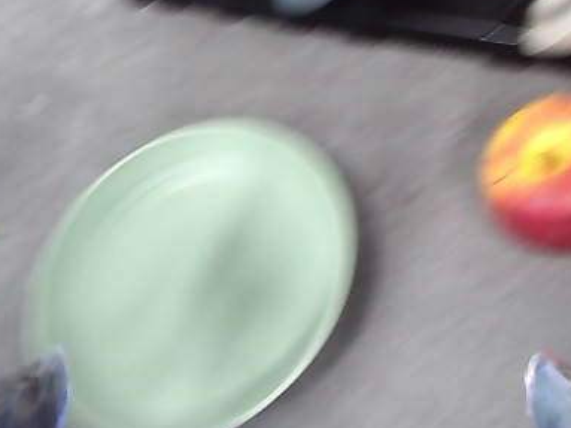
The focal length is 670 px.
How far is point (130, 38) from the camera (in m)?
0.54
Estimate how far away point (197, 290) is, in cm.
41.5
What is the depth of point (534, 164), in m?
0.32
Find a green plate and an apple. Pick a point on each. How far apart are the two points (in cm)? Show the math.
Green plate: at (193, 281), depth ≈ 41.9 cm
Apple: at (559, 172), depth ≈ 31.1 cm
Gap in the image plane ≈ 19.5 cm
Depth gap = 41.9 − 31.1 = 10.8 cm
Straight-line distance = √(gap in the image plane² + depth gap²) = √(19.5² + 10.8²) = 22.3 cm
